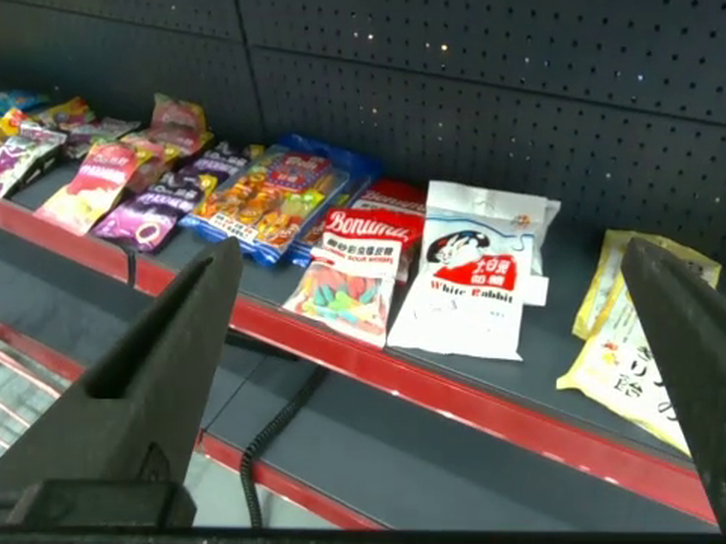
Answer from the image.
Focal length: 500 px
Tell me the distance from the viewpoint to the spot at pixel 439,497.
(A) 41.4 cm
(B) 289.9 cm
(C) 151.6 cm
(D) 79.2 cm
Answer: D
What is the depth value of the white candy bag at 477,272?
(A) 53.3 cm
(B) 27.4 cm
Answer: A
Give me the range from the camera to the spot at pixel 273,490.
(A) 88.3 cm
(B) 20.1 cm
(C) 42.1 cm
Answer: A
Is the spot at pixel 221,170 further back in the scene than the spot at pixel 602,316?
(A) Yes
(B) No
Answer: A
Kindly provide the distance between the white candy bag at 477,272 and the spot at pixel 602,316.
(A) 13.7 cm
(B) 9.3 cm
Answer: A
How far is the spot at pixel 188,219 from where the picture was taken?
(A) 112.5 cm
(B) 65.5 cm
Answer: B
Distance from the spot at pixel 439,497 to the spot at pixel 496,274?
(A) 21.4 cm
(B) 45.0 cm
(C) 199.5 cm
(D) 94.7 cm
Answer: B
